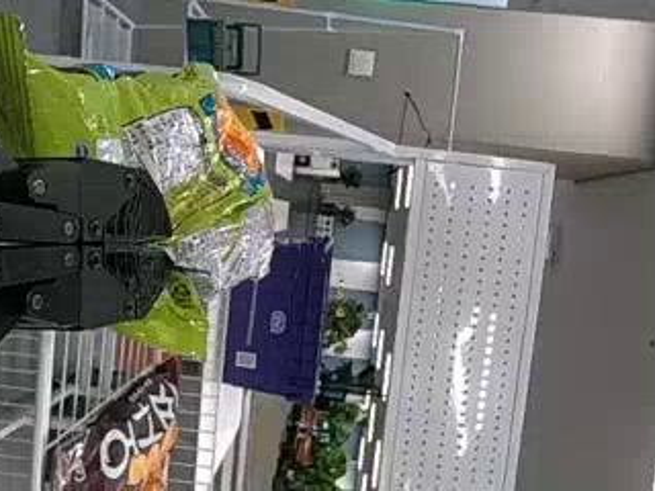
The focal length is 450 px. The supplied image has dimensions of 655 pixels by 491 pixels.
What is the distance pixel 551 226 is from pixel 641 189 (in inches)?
38.15

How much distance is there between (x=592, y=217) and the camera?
2.76 metres

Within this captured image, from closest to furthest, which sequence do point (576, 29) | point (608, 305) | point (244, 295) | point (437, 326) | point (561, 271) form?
1. point (437, 326)
2. point (244, 295)
3. point (576, 29)
4. point (608, 305)
5. point (561, 271)

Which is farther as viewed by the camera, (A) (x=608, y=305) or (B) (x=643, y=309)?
(A) (x=608, y=305)

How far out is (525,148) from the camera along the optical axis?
7.364ft

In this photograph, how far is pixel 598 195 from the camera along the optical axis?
2724mm

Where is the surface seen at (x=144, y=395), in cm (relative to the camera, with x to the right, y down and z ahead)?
(-21.7, 17.8, 52.1)

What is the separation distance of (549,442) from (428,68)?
8.408 ft

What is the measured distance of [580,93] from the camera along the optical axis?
7.235ft

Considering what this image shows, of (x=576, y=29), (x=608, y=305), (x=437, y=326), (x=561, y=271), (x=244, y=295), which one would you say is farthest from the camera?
(x=561, y=271)

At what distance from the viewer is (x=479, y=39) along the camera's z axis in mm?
2229

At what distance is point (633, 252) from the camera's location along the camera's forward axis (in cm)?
234.2

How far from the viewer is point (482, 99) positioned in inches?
87.93

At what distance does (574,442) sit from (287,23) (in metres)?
2.95

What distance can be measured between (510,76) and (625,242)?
1104 millimetres

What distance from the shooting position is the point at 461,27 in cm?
223.6

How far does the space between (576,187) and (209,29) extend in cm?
251.5

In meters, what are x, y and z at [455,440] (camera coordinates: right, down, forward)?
(0.183, 0.280, 0.635)

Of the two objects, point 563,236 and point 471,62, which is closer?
point 471,62

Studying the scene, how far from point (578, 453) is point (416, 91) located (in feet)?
7.61

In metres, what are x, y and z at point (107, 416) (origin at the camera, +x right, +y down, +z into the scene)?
(-0.232, 0.180, 0.461)

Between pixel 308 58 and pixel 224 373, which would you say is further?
pixel 308 58

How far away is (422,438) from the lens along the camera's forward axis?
0.63m
